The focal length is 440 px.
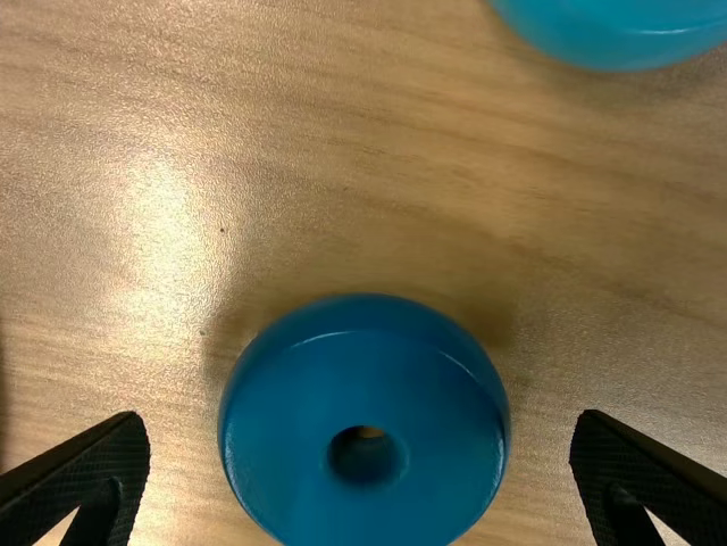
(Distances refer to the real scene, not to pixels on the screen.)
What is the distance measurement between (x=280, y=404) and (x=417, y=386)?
29 mm

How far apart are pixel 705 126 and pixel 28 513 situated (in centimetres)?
14.2

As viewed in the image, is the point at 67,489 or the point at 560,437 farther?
the point at 560,437

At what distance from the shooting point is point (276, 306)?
0.353 feet

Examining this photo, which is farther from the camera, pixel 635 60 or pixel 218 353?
pixel 218 353

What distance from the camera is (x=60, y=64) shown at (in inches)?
3.68

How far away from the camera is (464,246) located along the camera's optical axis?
10.2 centimetres

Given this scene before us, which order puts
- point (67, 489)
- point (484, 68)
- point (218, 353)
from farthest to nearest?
1. point (218, 353)
2. point (484, 68)
3. point (67, 489)

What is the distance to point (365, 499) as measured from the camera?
0.098 metres

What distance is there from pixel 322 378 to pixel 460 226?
1.80 inches

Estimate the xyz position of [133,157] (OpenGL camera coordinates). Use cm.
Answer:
(-5.0, 2.6, -9.8)

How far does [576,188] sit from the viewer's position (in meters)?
0.098

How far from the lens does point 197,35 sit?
9.1 centimetres

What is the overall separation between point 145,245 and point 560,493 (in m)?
0.127

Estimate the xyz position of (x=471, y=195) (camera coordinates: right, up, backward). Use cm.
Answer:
(2.6, 1.8, -9.9)

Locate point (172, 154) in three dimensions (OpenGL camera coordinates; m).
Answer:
(-0.041, 0.027, -0.098)

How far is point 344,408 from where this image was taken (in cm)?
9.2

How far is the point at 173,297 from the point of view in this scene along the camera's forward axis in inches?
4.24

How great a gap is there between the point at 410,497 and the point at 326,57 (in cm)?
9.7

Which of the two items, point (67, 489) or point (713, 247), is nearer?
point (67, 489)

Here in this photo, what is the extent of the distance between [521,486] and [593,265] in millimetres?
64

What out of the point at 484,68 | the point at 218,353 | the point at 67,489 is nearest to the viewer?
the point at 67,489

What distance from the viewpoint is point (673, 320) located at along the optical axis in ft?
0.347
